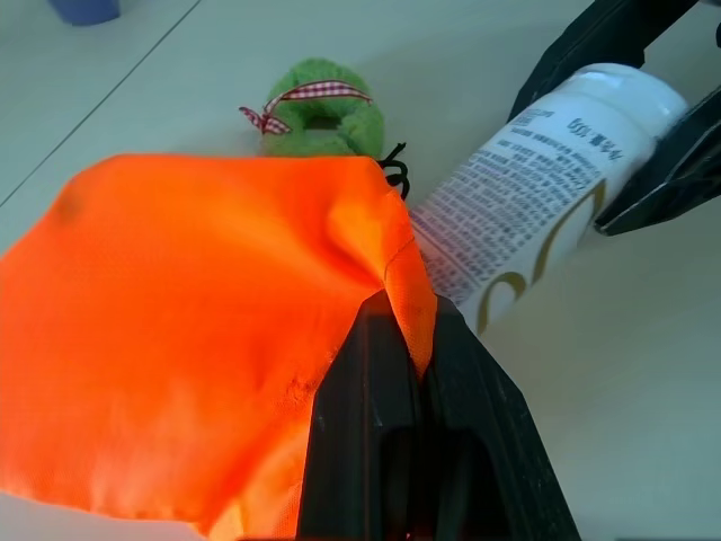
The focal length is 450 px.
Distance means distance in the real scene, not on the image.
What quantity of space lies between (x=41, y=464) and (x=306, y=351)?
9.6 cm

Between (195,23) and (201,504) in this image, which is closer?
(201,504)

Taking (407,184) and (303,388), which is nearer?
(303,388)

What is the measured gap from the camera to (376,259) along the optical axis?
10.7 cm

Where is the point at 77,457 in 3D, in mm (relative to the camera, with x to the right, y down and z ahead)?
(-87, 57, 134)

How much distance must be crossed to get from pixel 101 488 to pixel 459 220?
0.130m

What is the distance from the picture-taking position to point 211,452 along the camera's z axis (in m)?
0.118

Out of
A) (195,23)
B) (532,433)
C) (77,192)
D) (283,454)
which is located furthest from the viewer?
(195,23)

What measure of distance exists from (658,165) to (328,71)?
0.142 meters

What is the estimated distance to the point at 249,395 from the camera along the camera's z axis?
0.380 feet

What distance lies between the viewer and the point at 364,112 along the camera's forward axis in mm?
193

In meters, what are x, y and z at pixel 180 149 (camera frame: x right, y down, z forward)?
(-0.096, -0.065, 0.237)

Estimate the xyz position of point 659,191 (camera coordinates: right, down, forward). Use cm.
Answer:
(7.9, -2.1, 11.6)

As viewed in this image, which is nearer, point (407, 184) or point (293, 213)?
point (293, 213)

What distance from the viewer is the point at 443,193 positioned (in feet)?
0.425

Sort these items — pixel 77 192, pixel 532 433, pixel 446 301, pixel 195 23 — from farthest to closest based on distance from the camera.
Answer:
pixel 195 23 → pixel 77 192 → pixel 446 301 → pixel 532 433

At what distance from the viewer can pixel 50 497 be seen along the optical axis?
0.443 ft

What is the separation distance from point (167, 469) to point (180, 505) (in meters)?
0.010

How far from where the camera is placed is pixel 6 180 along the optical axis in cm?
25.9

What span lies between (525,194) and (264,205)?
0.073 m

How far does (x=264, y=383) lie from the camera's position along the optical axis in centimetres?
11.5

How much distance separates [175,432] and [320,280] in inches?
2.36

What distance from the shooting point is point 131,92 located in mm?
281
